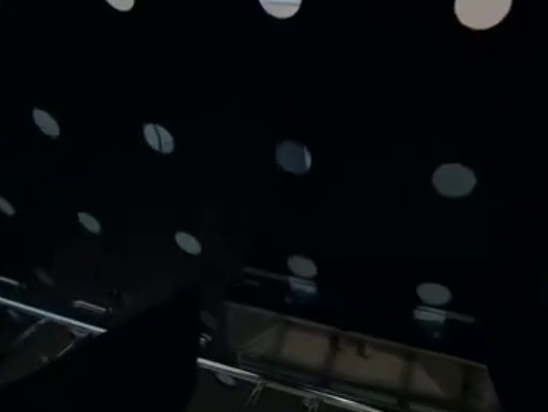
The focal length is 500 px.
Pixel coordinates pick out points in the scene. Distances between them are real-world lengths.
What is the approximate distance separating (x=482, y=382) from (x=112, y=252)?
0.104m

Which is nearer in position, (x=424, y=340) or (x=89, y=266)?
(x=424, y=340)

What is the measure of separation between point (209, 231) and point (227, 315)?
28 millimetres

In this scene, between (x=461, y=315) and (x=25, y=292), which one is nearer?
(x=461, y=315)

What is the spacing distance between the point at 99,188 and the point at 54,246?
3.8 centimetres

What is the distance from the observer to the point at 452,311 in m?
0.109

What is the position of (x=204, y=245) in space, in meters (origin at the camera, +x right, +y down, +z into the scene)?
(-0.018, 0.010, 0.128)

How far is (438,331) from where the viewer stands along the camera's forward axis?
113 mm

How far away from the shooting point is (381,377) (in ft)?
0.416

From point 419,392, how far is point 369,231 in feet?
0.162

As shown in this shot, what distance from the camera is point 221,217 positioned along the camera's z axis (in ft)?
0.394

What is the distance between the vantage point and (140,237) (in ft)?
0.448

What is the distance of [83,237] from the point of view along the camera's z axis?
147mm

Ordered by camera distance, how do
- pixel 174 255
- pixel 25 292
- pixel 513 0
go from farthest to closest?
pixel 25 292 > pixel 174 255 > pixel 513 0

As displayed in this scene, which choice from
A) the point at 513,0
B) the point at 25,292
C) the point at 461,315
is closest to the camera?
the point at 513,0

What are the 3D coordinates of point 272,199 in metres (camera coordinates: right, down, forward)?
(0.000, -0.001, 0.110)

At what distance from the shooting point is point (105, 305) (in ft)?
0.540

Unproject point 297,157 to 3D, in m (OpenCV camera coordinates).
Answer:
(0.005, -0.010, 0.101)

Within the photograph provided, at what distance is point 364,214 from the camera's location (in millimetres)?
103

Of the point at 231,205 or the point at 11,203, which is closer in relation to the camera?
the point at 231,205

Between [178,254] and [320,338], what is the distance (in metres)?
0.043

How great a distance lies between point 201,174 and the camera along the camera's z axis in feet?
0.374
